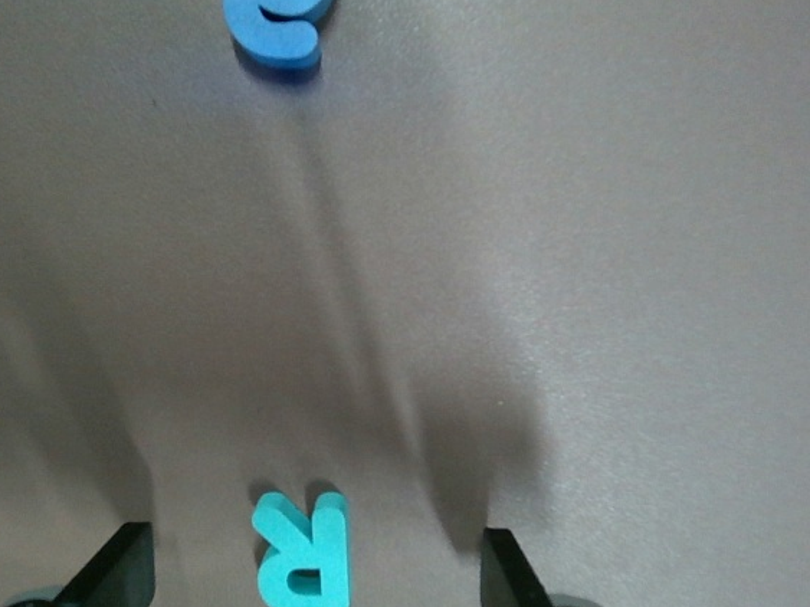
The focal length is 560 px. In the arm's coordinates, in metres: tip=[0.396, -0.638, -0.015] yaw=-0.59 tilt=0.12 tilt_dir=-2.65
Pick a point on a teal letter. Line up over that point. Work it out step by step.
Teal letter: pixel (302, 576)
Going straight down, the gripper lands at: (319, 555)
Error right in the picture ≈ -0.003 m
Error up in the picture ≈ 0.001 m
Picture right, in the arm's axes = (cos(yaw), sin(yaw)) = (cos(-0.59), sin(-0.59)) = (0.831, -0.556)
Picture up, in the arm's axes = (-sin(yaw), cos(yaw)) = (0.556, 0.831)
Move = error right · picture right + error up · picture up = -0.003 · (0.831, -0.556) + 0.001 · (0.556, 0.831) = (-0.002, 0.002) m
Goal = tip + move = (0.396, -0.638) + (-0.002, 0.002) = (0.394, -0.636) m
Length of the move = √((-0.002)² + 0.002²) = 0.003 m
Lined up already (within 0.02 m)? 0.003 < 0.02, so yes
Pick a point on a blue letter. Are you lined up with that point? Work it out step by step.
Blue letter: pixel (271, 25)
Going straight down, the gripper lands at: (319, 555)
Error right in the picture ≈ -0.004 m
Error up in the picture ≈ 0.138 m
Picture right, in the arm's axes = (cos(yaw), sin(yaw)) = (cos(-0.59), sin(-0.59)) = (0.831, -0.556)
Picture up, in the arm's axes = (-sin(yaw), cos(yaw)) = (0.556, 0.831)
Move = error right · picture right + error up · picture up = -0.004 · (0.831, -0.556) + 0.138 · (0.556, 0.831) = (0.073, 0.117) m
Goal = tip + move = (0.396, -0.638) + (0.073, 0.117) = (0.469, -0.521) m
Length of the move = √(0.073² + 0.117²) = 0.138 m
Lined up (within 0.02 m)? 0.138 ≥ 0.02, so no
